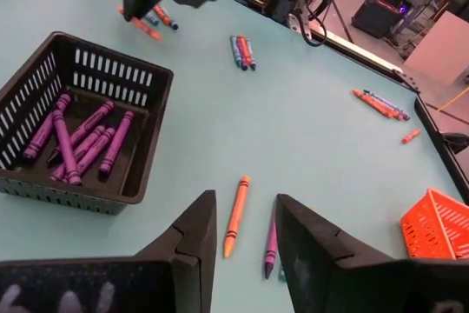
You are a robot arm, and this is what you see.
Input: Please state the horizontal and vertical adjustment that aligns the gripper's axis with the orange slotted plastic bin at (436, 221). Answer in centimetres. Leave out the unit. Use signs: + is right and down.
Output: 22.7, 12.2
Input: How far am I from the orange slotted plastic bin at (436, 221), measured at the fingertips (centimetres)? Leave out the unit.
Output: 31.1
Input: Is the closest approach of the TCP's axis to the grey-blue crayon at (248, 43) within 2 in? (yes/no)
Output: no
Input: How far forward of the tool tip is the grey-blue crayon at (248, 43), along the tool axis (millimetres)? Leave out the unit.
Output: 431
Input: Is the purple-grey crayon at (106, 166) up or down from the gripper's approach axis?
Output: down
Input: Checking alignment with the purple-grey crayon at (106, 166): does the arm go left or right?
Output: left
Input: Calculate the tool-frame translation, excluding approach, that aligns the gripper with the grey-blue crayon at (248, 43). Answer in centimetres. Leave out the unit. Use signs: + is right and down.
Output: 3.1, -6.8
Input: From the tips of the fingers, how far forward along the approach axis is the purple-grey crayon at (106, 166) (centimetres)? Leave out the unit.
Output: 12.6
